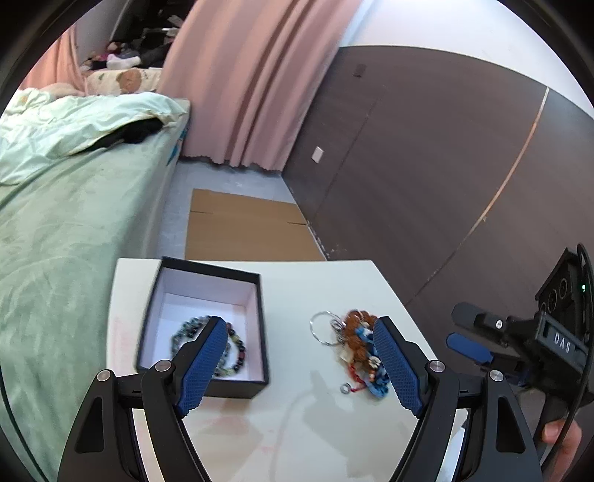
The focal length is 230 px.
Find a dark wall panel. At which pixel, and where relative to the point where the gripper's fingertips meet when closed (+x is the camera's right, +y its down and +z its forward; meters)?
(427, 166), offset (0.451, -0.355, 0.533)

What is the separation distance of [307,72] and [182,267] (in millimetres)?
1535

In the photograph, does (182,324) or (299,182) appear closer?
(182,324)

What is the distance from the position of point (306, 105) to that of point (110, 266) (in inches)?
61.63

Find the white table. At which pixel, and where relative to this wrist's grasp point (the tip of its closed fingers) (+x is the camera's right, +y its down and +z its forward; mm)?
[297,438], offset (-1, 138, 38)

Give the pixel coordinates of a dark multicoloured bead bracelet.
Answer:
(238, 352)

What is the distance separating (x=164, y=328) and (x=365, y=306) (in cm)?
28.3

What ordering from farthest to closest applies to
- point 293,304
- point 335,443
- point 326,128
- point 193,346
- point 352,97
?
point 326,128
point 352,97
point 293,304
point 335,443
point 193,346

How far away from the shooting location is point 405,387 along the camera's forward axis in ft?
0.230

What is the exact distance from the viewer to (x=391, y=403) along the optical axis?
0.228 m

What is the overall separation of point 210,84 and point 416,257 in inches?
57.67

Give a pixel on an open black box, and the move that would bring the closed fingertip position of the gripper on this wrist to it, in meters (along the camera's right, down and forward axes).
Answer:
(256, 323), offset (-0.038, 0.024, 0.067)

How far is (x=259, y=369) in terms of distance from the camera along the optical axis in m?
0.173

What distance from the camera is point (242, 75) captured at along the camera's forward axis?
102.6 cm

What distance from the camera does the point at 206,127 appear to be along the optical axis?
4.026ft

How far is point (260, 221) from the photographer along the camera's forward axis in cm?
118.2

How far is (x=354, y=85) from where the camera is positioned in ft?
3.243

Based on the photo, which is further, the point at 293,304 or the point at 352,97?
the point at 352,97

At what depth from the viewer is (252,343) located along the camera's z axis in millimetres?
205

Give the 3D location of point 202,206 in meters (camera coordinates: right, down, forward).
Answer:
(-0.500, -0.266, 1.093)

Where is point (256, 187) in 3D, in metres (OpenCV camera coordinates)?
(-0.283, -0.470, 1.455)
